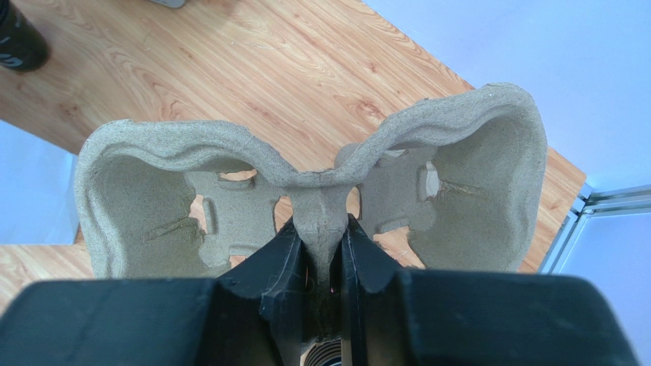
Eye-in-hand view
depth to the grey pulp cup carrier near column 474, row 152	15.3 centimetres
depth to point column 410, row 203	16.8 centimetres
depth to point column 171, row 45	49.1 centimetres
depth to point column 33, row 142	33.2 centimetres
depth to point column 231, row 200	15.8 centimetres
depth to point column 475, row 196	15.8 centimetres
